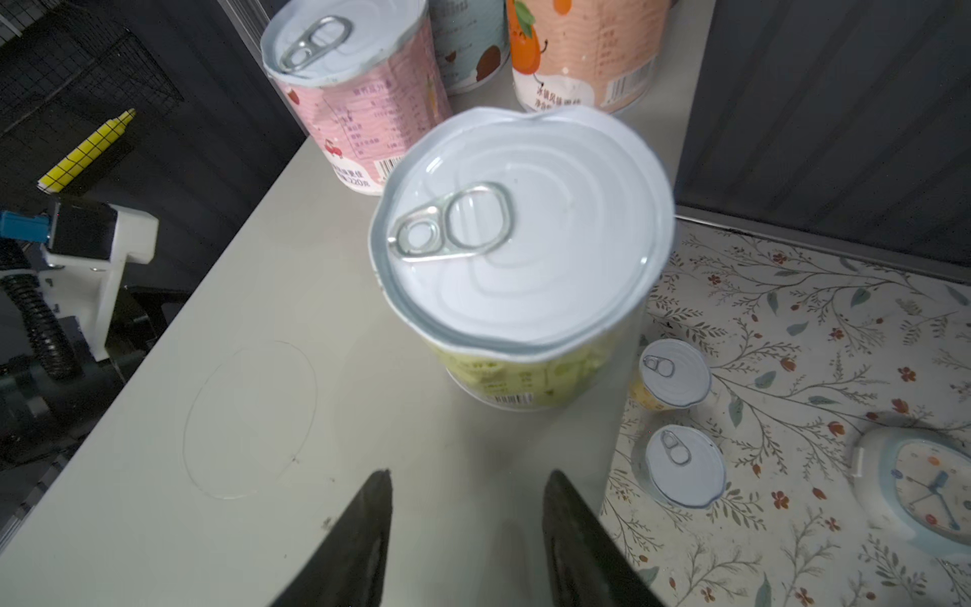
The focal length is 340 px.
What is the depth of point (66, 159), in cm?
36.9
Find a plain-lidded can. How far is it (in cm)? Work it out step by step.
Pixel: (349, 57)
Edge pixels: (293, 106), (438, 74)
Apparent span = sqrt((438 - 293)^2 + (106 - 74)^2) = 148 px
True span: about 6.4 cm
Distance from the camera = focal length * true span / apparent span = 340 * 6.4 / 148 = 14.7 cm
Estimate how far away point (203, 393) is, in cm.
15.3
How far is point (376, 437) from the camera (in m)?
0.131
